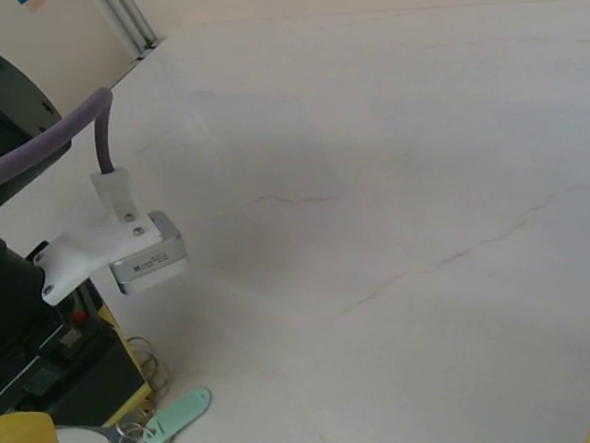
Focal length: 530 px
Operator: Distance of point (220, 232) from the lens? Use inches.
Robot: It's 17.8 inches away.
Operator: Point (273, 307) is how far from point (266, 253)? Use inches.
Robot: It comes to 2.1 inches.
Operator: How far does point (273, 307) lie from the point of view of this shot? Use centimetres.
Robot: Point (273, 307) sits about 37.3 centimetres away.
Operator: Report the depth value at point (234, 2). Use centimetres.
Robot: 73.5 centimetres.
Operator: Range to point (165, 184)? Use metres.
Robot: About 0.542 metres.
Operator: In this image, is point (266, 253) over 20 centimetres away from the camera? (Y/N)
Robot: Y.
